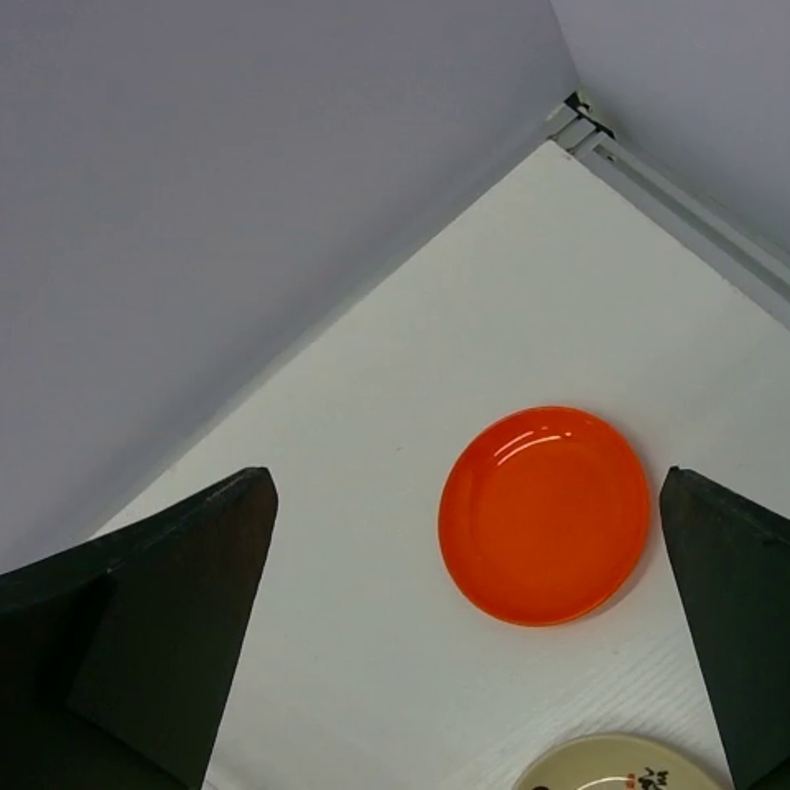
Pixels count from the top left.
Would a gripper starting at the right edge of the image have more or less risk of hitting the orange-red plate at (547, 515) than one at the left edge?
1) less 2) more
2)
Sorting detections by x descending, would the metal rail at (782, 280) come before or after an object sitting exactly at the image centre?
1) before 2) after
1)
